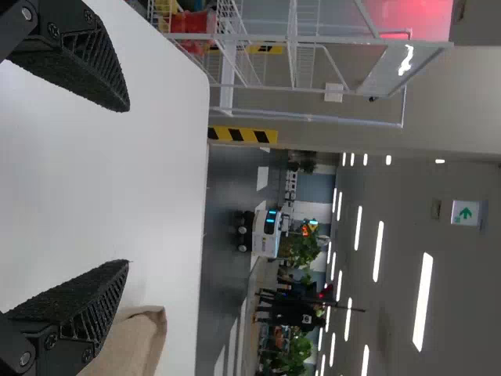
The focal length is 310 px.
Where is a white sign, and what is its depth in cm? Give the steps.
Position in the image: (465, 211)
Endpoints: (452, 212), (479, 214)
Size in the image = sqrt((479 - 452)^2 + (214 - 212)^2) = 27 px
Actual size: about 24.1 cm
Depth = focal length * actual size / size in the image = 310 * 24.1 / 27 = 276.7 cm
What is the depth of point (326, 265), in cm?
990.9
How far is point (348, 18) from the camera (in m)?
1.866
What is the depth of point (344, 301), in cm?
813.0
